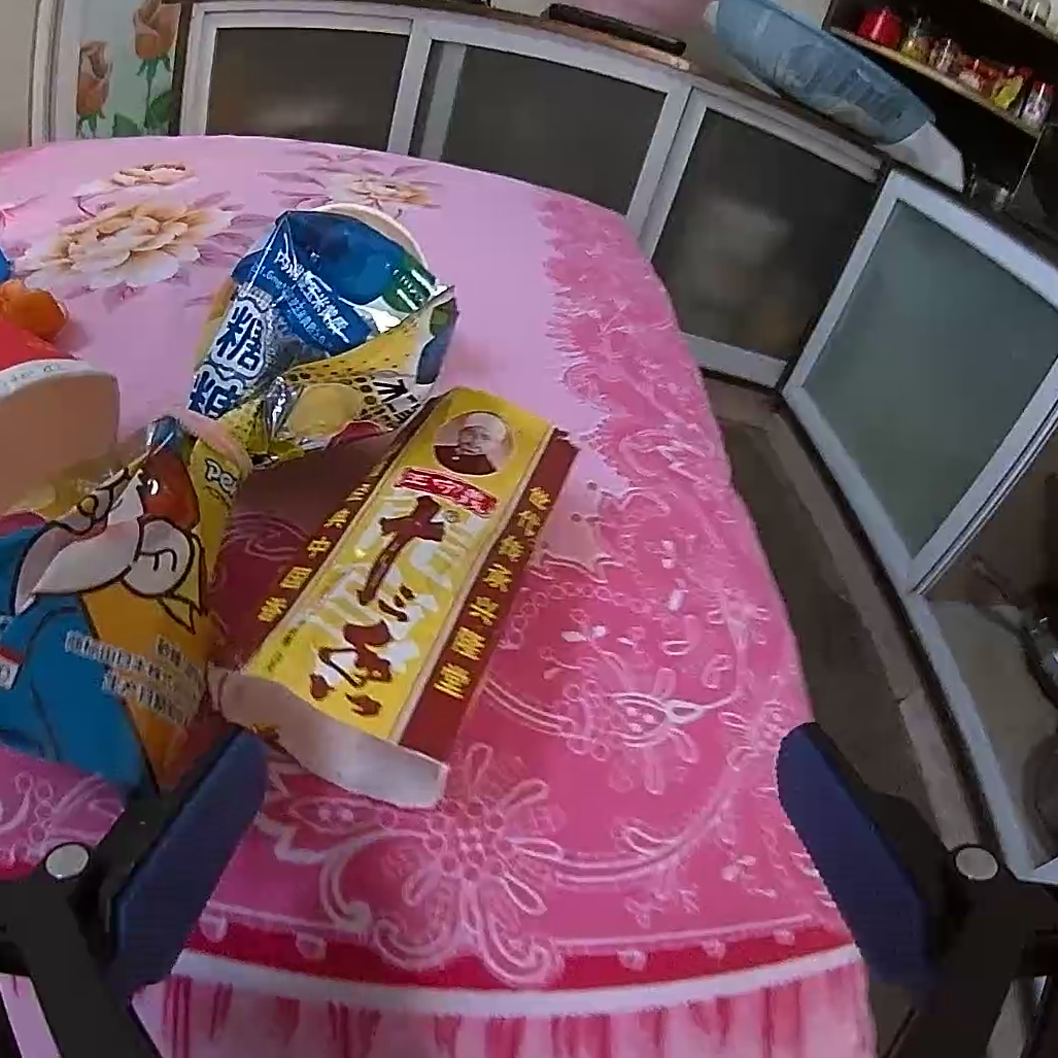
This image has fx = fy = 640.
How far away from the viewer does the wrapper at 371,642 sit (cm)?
13.0 cm

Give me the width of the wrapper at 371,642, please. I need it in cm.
4.9 cm

